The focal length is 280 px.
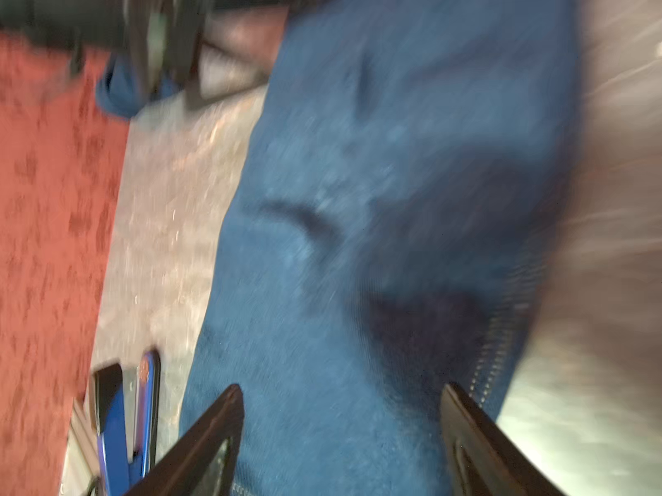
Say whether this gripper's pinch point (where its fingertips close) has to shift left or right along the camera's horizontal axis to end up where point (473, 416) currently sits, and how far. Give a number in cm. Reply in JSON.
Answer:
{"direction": "right", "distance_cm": 3.7}

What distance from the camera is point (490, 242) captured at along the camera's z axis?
13.2 cm

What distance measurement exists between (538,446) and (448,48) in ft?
0.587

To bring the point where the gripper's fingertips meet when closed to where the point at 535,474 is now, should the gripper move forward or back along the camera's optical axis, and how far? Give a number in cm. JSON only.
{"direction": "back", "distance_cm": 3.8}

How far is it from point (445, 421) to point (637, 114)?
137 mm

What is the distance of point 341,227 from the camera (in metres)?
0.168

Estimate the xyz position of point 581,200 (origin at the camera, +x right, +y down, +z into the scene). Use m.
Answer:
(0.109, -0.019, 0.118)

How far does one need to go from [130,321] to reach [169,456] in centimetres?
43.8

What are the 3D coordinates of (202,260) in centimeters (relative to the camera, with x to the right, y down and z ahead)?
(-14.1, 1.3, 31.2)

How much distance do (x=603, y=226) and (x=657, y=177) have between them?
0.078ft

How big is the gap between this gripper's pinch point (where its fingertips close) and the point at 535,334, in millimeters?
97

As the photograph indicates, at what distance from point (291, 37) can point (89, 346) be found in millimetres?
651

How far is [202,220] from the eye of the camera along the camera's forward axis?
12.59 inches

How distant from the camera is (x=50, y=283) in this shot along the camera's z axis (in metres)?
0.507

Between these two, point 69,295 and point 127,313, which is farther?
point 69,295

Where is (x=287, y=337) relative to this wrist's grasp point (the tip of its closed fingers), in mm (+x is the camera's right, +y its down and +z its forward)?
(-29, 6, 89)

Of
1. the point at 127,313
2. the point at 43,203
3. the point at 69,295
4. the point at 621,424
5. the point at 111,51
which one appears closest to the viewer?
the point at 621,424

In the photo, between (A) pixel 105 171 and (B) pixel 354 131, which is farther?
(A) pixel 105 171

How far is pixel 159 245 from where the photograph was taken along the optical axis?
384 mm

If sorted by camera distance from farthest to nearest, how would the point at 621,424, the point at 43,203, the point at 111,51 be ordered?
the point at 43,203 > the point at 111,51 > the point at 621,424

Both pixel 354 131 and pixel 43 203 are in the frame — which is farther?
pixel 43 203

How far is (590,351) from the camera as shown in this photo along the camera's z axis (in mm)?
114

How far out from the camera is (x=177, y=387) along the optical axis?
0.319m

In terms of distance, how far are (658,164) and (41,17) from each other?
274 millimetres

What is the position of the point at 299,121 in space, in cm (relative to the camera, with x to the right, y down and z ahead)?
(-2.2, -8.6, 20.0)

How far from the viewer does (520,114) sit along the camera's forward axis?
123mm

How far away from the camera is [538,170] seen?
12.4cm
